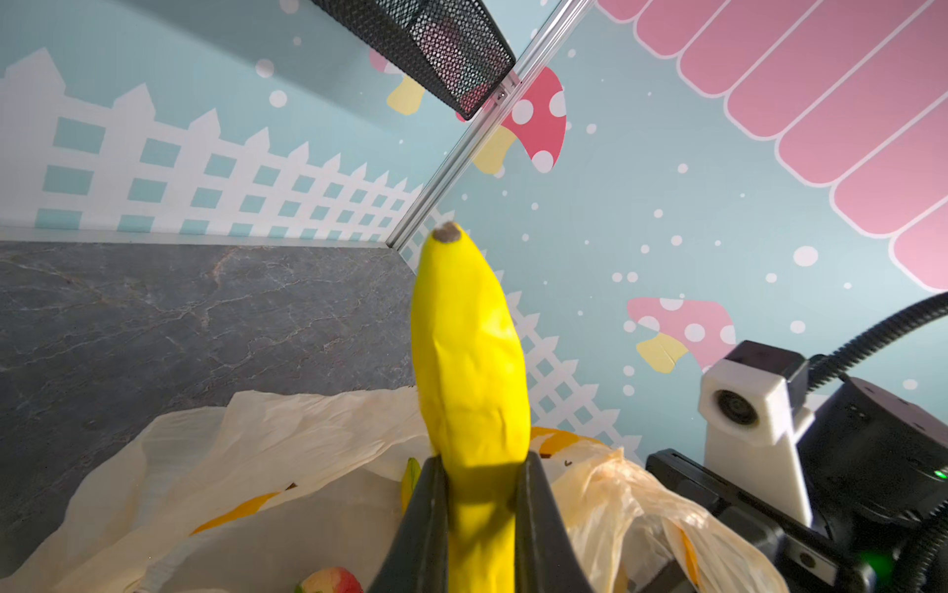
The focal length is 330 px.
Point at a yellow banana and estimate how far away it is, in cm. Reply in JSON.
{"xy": [465, 344], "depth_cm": 7.5}
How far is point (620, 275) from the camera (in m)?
0.65
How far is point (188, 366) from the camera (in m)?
0.33
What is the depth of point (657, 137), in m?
0.61
